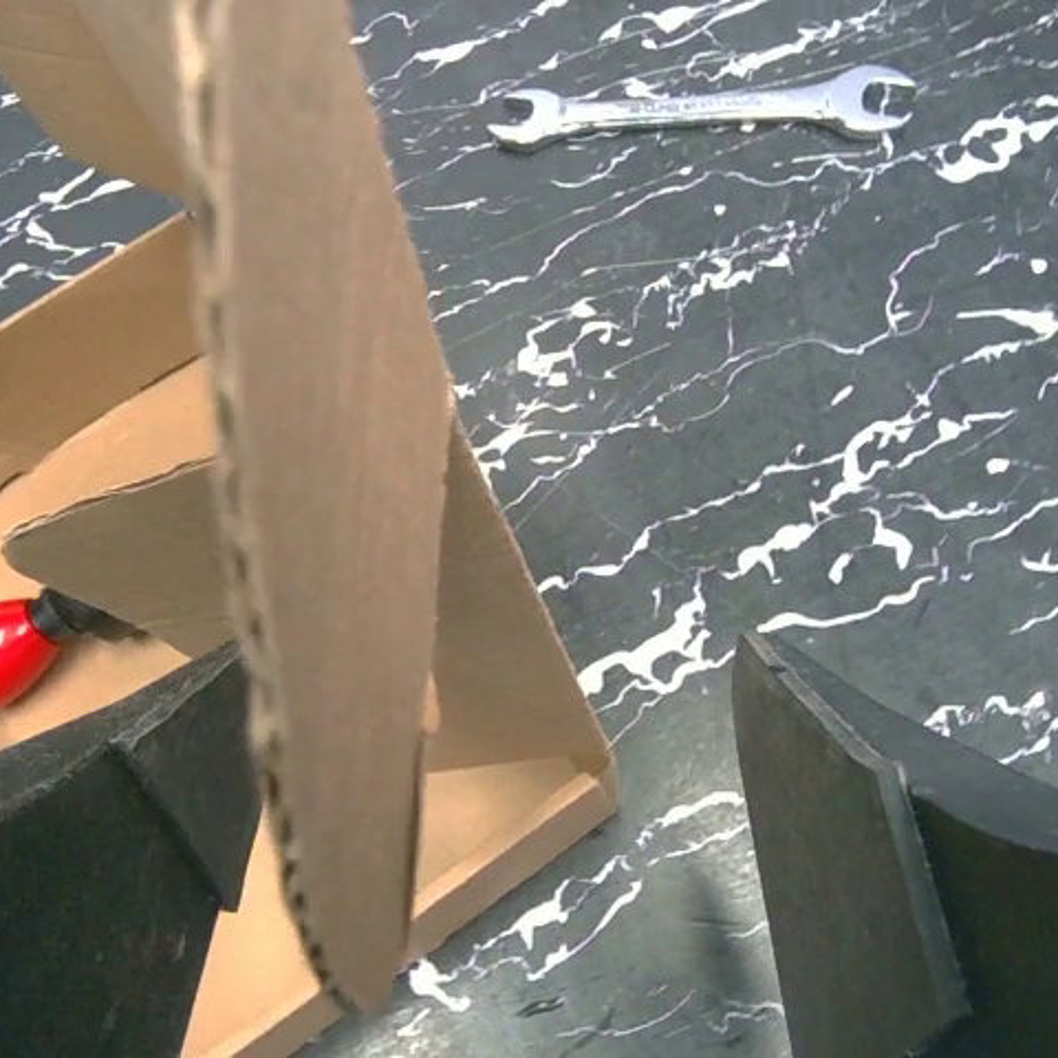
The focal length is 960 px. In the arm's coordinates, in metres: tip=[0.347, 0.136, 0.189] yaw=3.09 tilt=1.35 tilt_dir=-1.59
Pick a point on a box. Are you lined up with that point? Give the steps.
Box: at (60, 446)
Going straight down, the gripper lands at: (593, 837)
Gap right in the image ~ -0.219 m
Gap up in the image ~ 0.166 m
Image right, in the arm's axes = (cos(yaw), sin(yaw)) = (cos(3.09), sin(3.09)) = (-0.999, 0.052)
Image up, in the arm's axes = (-sin(yaw), cos(yaw)) = (-0.052, -0.999)
Move = gap right * image right + gap up * image up = -0.219 * (-0.999, 0.052) + 0.166 * (-0.052, -0.999) = (0.210, -0.177) m
Target = tip + move = (0.347, 0.136) + (0.210, -0.177) = (0.557, -0.041) m
Length of the move = sqrt(0.210**2 + (-0.177)**2) = 0.275 m
Lined up (within 0.02 m)? 0.275 >= 0.02, so no
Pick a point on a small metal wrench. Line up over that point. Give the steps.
Small metal wrench: at (827, 104)
Going straight down, the gripper lands at: (593, 837)
Gap right in the image ~ 0.111 m
Gap up in the image ~ 0.298 m
Image right, in the arm's axes = (cos(yaw), sin(yaw)) = (cos(3.09), sin(3.09)) = (-0.999, 0.052)
Image up, in the arm's axes = (-sin(yaw), cos(yaw)) = (-0.052, -0.999)
Move = gap right * image right + gap up * image up = 0.111 * (-0.999, 0.052) + 0.298 * (-0.052, -0.999) = (-0.126, -0.292) m
Target = tip + move = (0.347, 0.136) + (-0.126, -0.292) = (0.221, -0.156) m
Length of the move = sqrt((-0.126)**2 + (-0.292)**2) = 0.318 m
Lined up before moving (within 0.02 m)? 0.318 >= 0.02, so no
